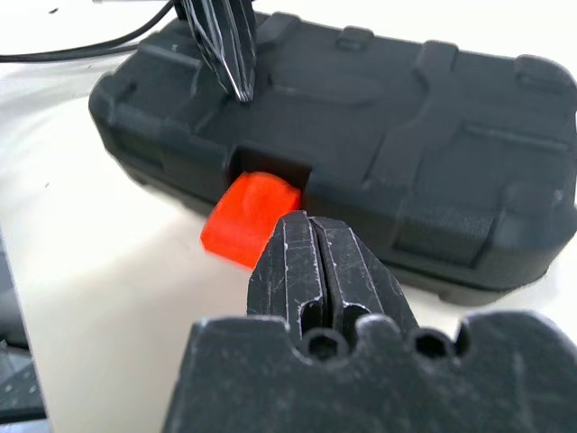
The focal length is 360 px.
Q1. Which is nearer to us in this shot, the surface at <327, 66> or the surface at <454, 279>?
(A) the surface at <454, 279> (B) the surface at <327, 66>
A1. A

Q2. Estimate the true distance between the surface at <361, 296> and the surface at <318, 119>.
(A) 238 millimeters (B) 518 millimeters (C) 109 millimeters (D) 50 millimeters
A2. C

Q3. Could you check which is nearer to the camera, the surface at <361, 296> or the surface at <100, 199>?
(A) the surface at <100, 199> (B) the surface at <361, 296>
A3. B

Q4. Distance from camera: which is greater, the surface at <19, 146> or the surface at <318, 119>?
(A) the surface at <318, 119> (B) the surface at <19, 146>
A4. B

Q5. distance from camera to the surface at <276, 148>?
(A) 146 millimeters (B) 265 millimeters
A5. A

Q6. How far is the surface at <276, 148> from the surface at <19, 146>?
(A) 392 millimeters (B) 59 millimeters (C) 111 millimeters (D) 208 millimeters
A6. D

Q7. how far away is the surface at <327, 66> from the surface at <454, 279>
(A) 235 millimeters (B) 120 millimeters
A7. B

